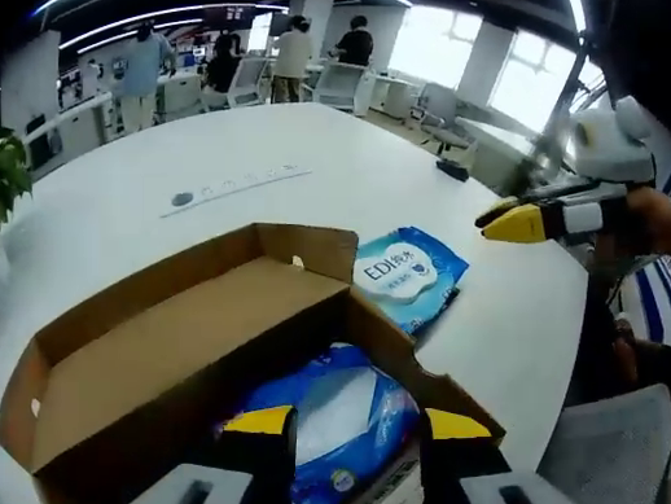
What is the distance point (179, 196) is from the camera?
403mm

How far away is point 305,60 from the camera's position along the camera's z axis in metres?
2.483

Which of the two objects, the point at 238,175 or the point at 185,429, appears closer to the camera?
the point at 185,429

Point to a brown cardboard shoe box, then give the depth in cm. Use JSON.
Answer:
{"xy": [153, 360], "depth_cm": 14.2}

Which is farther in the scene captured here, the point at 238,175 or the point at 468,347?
the point at 238,175

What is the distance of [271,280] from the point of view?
0.231 m

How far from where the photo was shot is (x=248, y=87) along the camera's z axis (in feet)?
7.099

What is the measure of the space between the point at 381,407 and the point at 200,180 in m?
0.463

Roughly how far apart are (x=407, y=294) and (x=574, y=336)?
0.338 meters

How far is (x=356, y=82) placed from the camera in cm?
230.9

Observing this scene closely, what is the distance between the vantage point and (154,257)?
29.8 cm

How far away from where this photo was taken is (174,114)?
2181 mm

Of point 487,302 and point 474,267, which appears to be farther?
point 474,267

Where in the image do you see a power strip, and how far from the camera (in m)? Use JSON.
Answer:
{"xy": [237, 187], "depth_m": 0.441}

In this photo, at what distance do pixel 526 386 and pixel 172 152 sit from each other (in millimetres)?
794

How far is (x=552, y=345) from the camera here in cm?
28.7

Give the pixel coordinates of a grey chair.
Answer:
[605, 465]

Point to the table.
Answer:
[114, 226]

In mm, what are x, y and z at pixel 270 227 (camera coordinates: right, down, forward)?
(-69, -27, 281)

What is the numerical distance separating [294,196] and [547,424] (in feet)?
1.600

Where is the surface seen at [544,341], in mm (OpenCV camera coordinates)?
(299, 120, 291)

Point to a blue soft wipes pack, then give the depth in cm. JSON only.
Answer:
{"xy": [321, 434], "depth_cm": 14.0}
